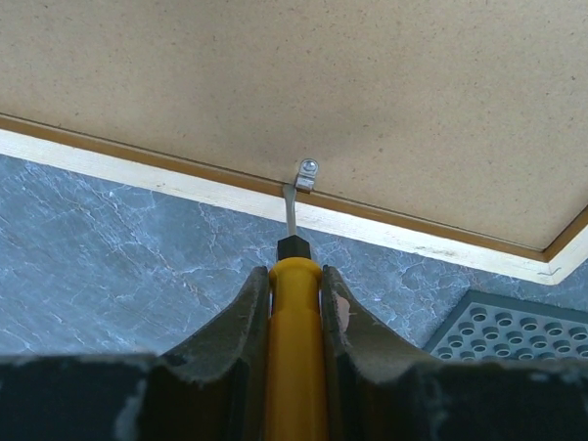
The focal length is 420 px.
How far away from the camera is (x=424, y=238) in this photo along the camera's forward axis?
0.199 metres

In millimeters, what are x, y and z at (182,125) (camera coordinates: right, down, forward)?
(-48, -41, 182)

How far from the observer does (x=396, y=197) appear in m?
0.196

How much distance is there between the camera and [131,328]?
12.81 inches

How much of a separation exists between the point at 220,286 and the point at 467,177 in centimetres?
16.6

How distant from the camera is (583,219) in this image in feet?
0.610

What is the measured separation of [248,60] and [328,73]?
3.0 centimetres

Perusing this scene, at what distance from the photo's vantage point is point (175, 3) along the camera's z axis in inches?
5.79

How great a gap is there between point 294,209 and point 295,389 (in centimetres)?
10.2

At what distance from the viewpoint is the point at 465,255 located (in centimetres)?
20.5

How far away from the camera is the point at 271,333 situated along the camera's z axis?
0.334 feet

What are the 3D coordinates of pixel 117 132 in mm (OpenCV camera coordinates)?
(-78, -39, 188)

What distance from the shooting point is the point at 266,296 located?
0.368 ft

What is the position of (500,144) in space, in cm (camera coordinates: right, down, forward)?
(8.4, -3.1, 17.0)

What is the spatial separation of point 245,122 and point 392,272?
5.01 inches

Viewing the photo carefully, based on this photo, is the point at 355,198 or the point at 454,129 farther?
the point at 355,198

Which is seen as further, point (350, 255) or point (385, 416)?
point (350, 255)

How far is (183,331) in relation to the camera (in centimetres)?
32.1

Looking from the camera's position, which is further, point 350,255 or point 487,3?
point 350,255

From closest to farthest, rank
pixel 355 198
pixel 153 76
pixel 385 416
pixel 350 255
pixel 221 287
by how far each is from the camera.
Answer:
pixel 385 416, pixel 153 76, pixel 355 198, pixel 350 255, pixel 221 287

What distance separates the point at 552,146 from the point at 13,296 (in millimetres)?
353

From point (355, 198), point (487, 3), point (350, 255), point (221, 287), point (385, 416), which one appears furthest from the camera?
point (221, 287)

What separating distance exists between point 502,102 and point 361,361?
132 millimetres
